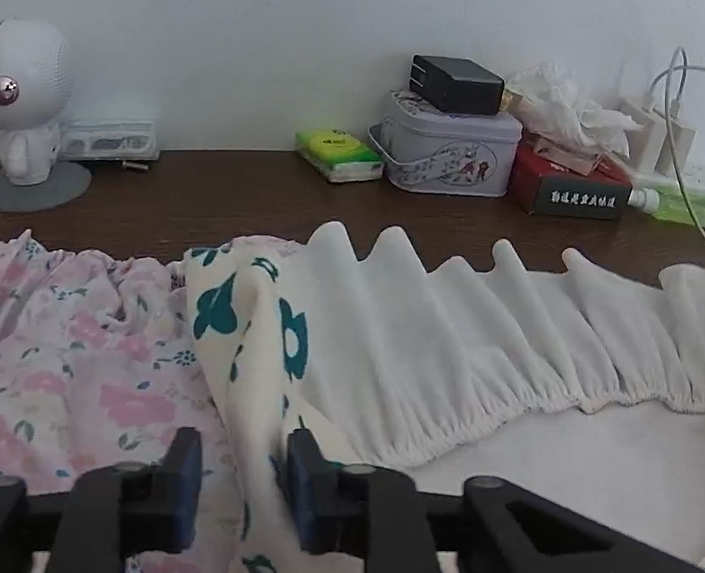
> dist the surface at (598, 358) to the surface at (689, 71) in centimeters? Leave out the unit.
42.0
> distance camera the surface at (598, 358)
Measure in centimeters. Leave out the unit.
29.8
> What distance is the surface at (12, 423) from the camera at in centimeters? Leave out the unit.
15.7
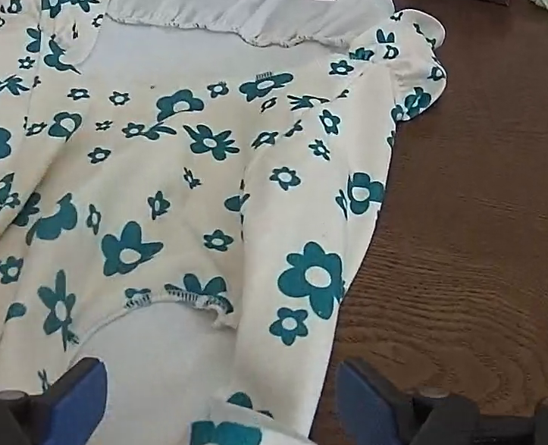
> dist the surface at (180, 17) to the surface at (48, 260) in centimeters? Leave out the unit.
29.6
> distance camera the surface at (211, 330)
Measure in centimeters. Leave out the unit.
22.5
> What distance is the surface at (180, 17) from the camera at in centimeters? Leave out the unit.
45.0
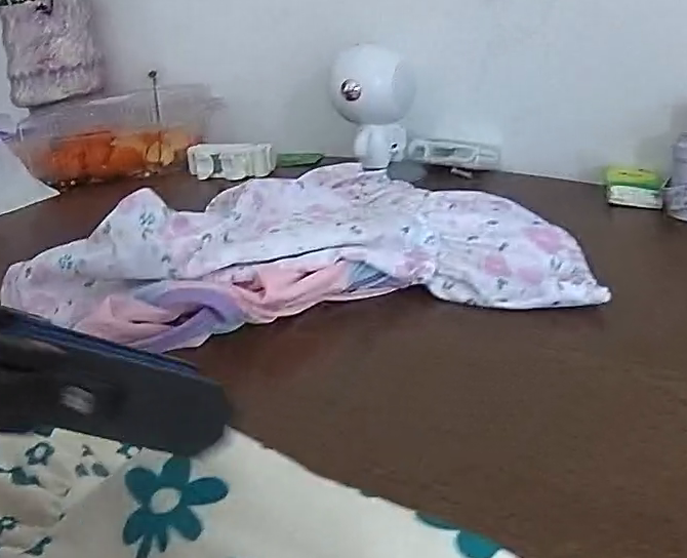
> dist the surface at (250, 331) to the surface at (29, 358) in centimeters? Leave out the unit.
30.0
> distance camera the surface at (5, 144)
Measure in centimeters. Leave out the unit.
86.3
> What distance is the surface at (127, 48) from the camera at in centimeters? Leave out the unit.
98.6
